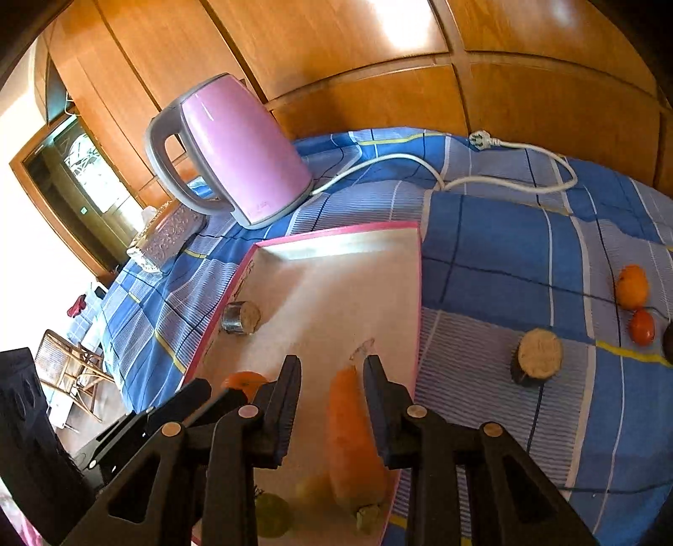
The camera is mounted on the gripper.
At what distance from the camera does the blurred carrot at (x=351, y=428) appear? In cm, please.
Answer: 13 cm
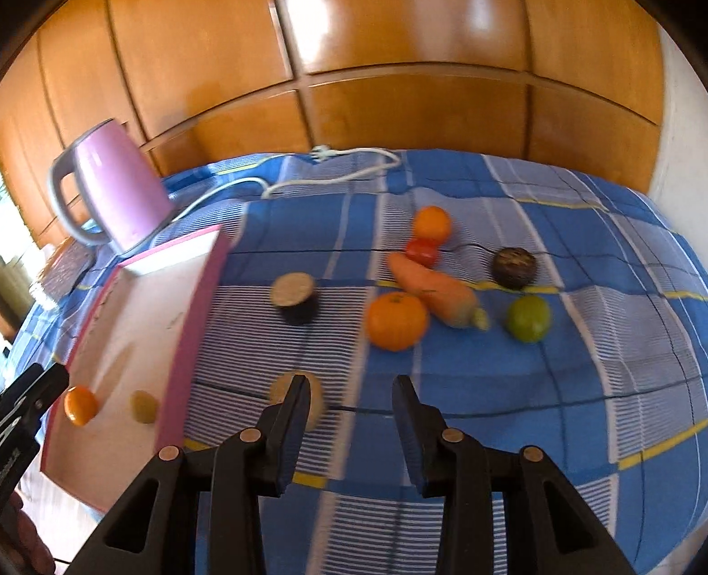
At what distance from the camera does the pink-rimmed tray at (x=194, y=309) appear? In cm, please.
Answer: 20 cm
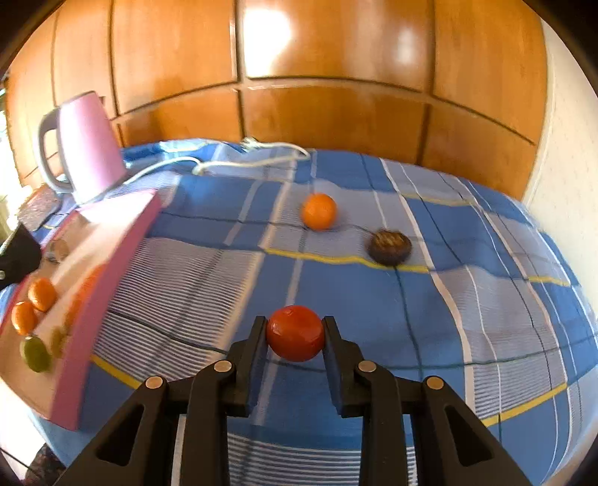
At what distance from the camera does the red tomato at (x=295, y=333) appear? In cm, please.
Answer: 10 cm
